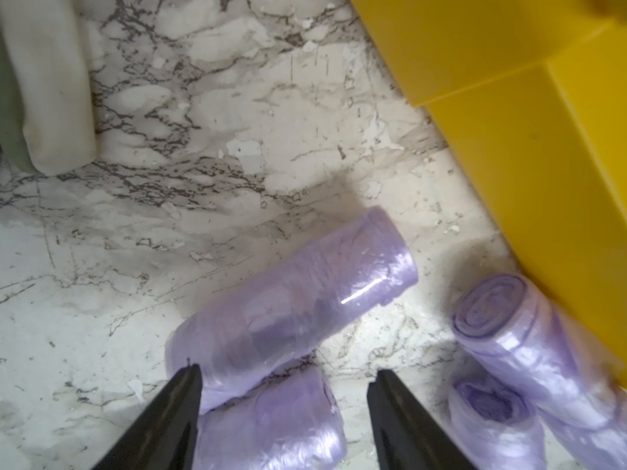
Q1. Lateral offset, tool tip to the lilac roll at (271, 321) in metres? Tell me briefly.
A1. Just about 0.004 meters left.

